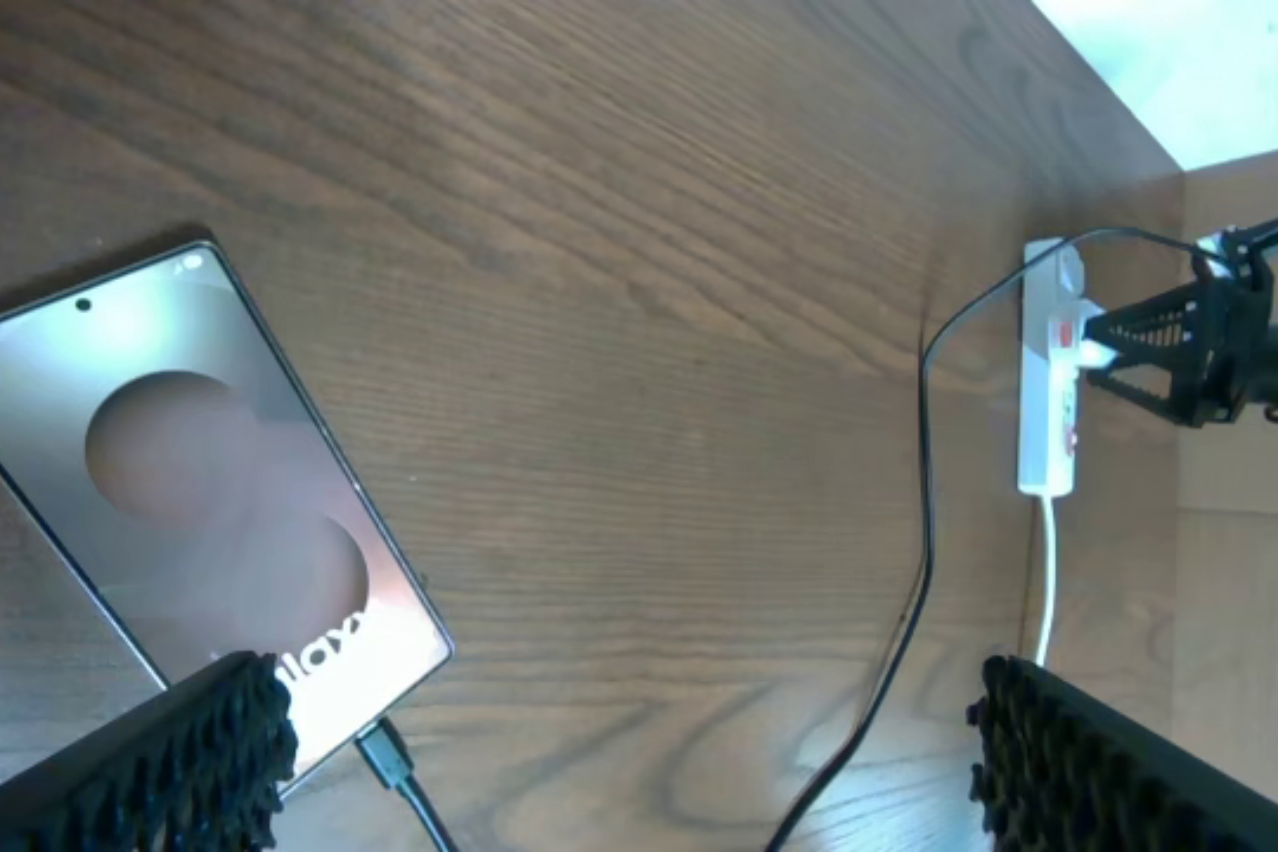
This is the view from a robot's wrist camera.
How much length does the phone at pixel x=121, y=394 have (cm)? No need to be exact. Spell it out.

sixteen centimetres

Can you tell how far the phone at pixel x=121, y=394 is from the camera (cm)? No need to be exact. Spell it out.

twenty-one centimetres

